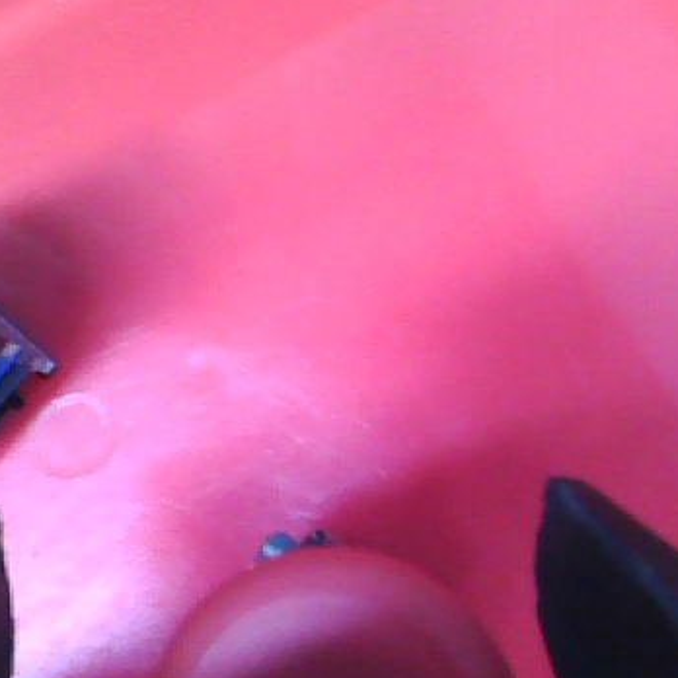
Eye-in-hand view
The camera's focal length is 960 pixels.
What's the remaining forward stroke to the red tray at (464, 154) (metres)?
0.080 m

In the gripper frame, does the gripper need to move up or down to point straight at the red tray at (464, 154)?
up

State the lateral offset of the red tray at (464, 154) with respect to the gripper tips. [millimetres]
34 mm to the right

